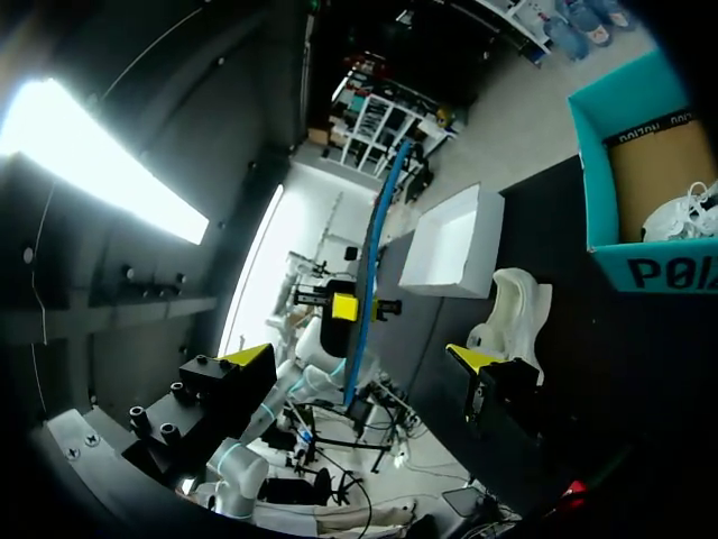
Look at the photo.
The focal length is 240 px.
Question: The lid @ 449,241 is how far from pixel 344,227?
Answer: 14.6 feet

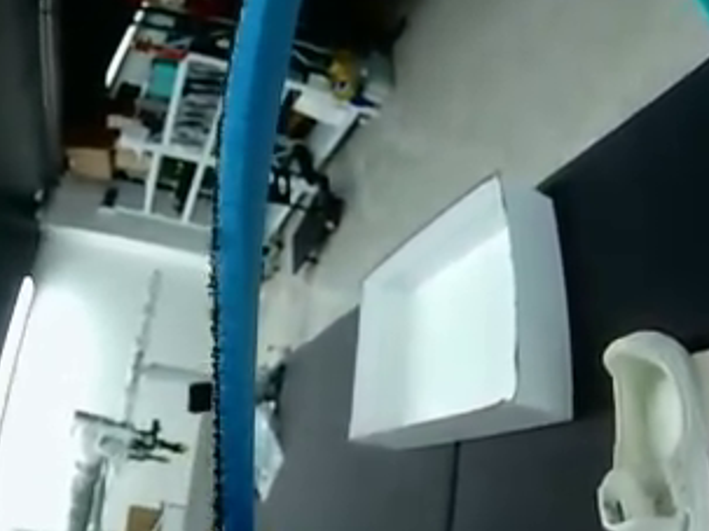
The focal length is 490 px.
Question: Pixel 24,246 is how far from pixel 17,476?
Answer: 8.0 feet

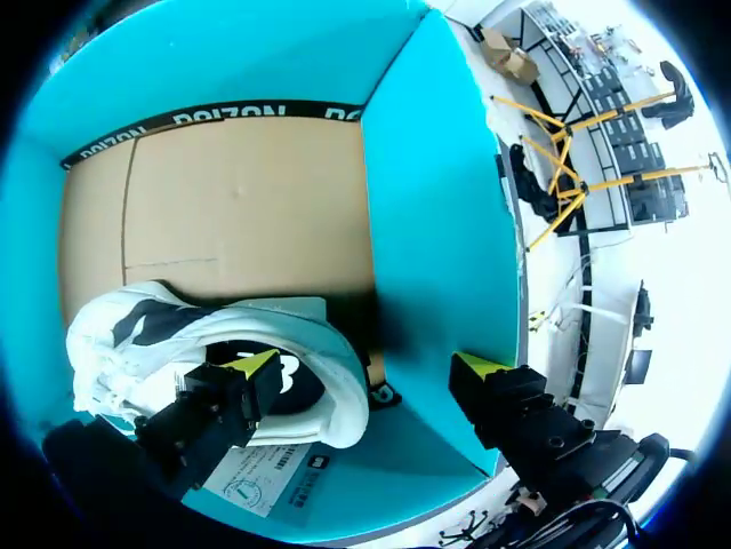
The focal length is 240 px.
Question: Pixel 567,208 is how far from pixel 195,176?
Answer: 6.3 feet

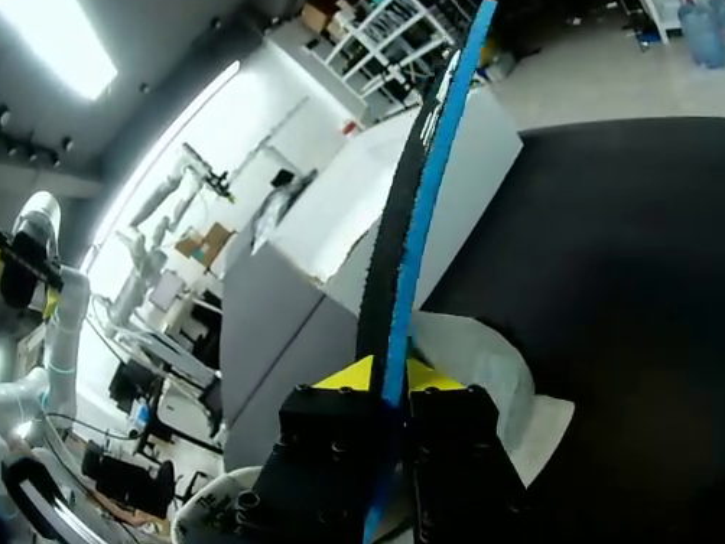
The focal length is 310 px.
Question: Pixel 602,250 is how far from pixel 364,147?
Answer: 1.7 feet

